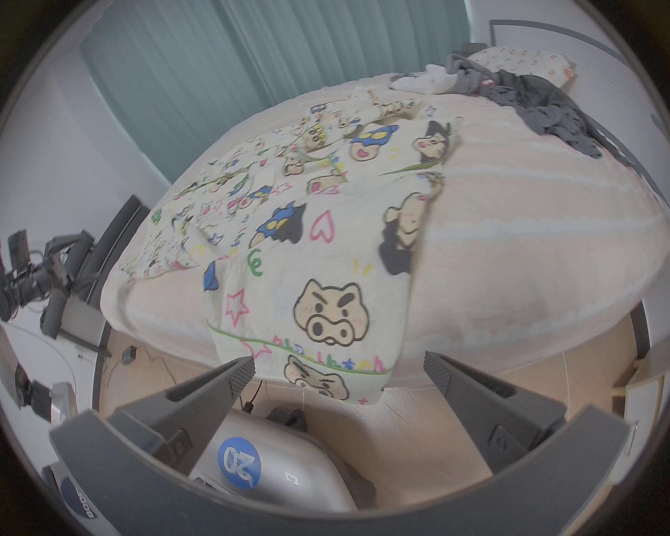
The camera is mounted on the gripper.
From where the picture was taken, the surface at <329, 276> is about 0.12 m away.
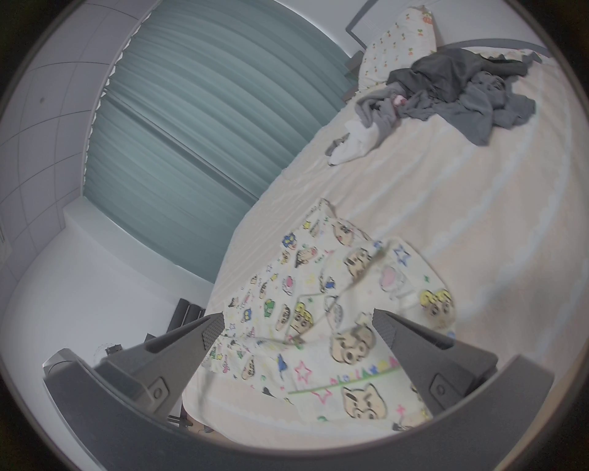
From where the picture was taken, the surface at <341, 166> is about 0.44 m away.
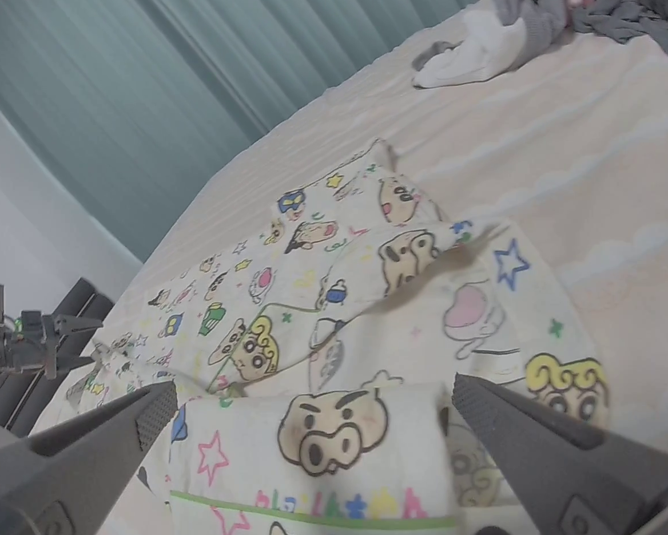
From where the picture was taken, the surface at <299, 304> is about 0.23 m away.
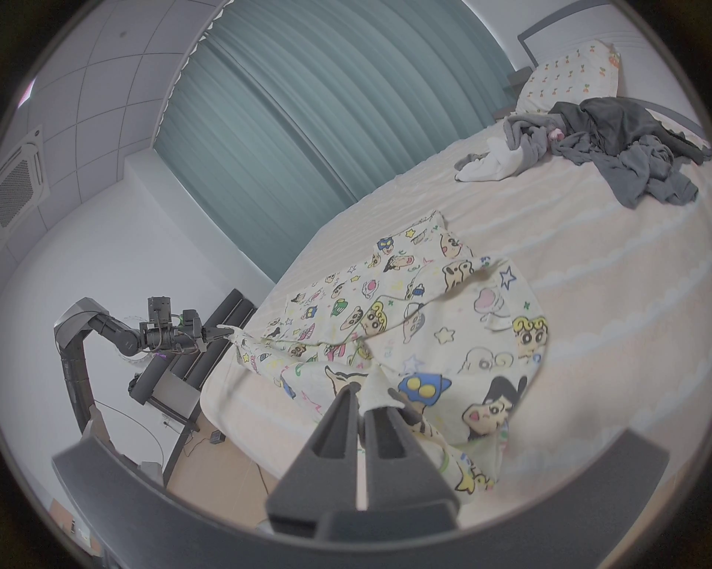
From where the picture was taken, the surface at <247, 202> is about 1.81 m away.
